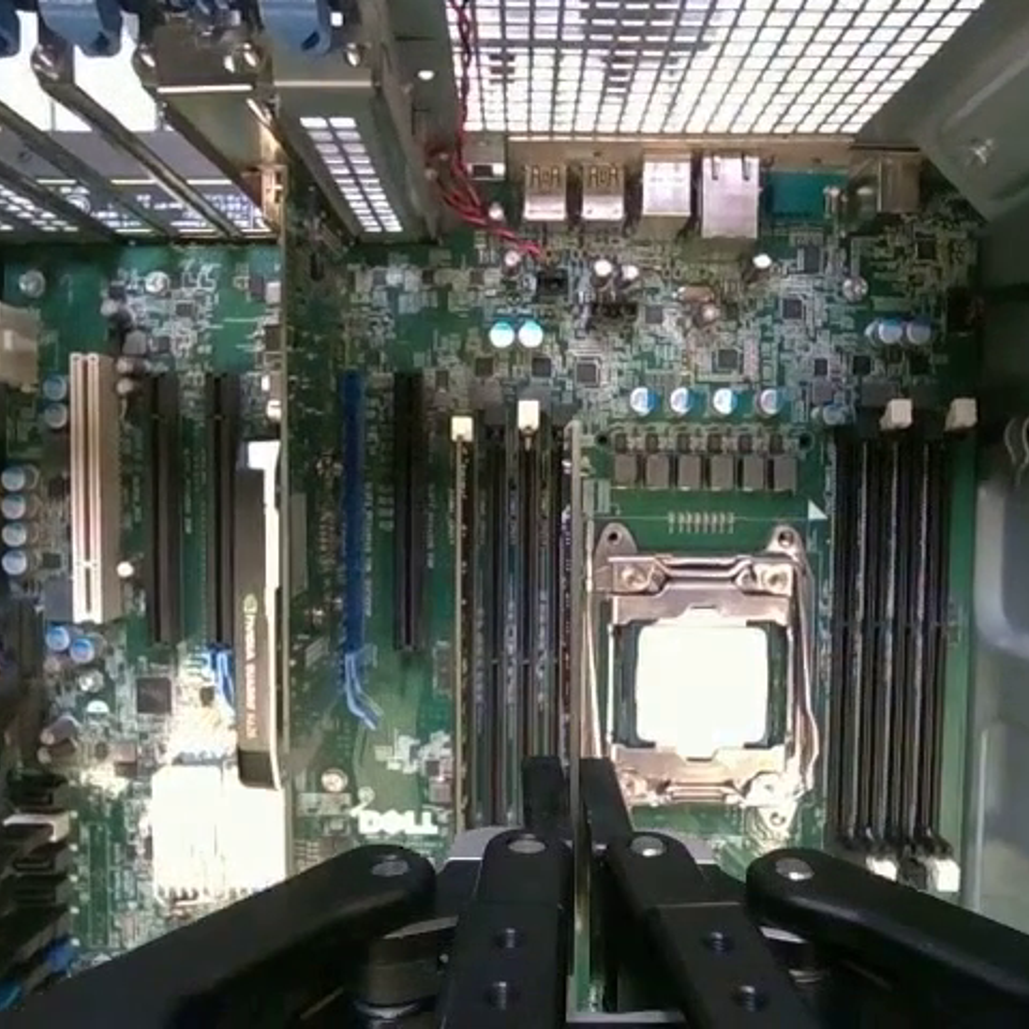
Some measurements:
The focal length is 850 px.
Q1. To bring the motherboard at <380, 524> to the processor socket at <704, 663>, is the motion to the right or to the left in the image?
A: left
B: right
A1. B

Q2. Quick one: the processor socket narrower than 50 millimeters?
A: Yes
B: No
A2. B

